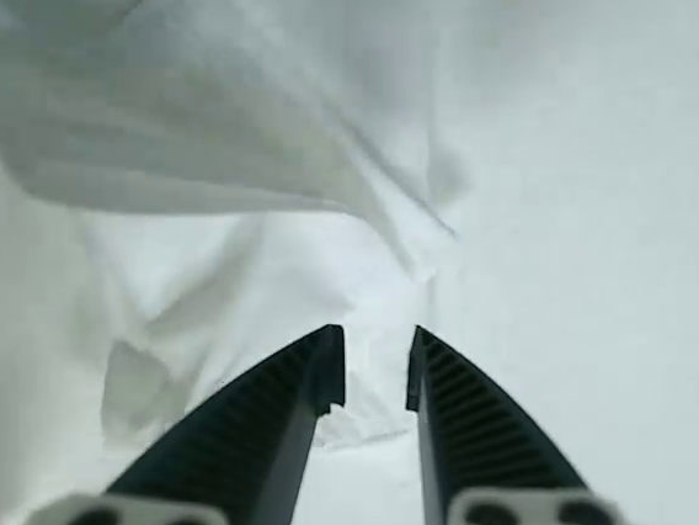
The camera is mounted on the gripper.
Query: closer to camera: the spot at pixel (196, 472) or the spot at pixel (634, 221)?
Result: the spot at pixel (196, 472)
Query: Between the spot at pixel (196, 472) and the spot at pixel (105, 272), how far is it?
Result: around 0.129 meters
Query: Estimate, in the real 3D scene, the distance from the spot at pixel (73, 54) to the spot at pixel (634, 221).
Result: around 0.186 meters
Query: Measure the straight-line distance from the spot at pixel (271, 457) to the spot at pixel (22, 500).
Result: around 0.210 meters
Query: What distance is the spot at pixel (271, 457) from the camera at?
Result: around 0.090 meters
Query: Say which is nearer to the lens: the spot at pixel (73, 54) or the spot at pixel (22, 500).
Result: the spot at pixel (73, 54)
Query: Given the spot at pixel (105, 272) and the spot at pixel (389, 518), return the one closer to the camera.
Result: the spot at pixel (105, 272)
